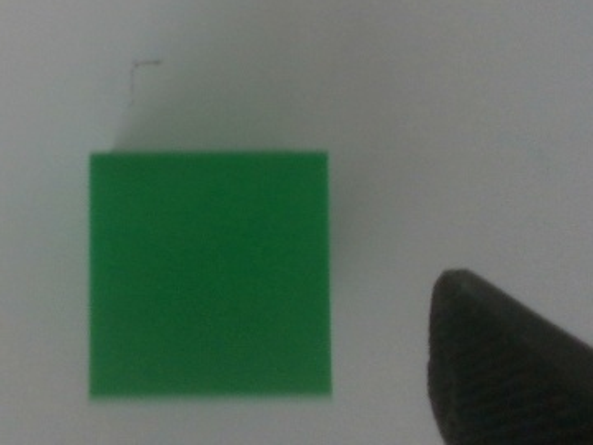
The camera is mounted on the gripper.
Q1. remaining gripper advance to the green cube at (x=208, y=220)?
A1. 3.2 cm along the approach axis.

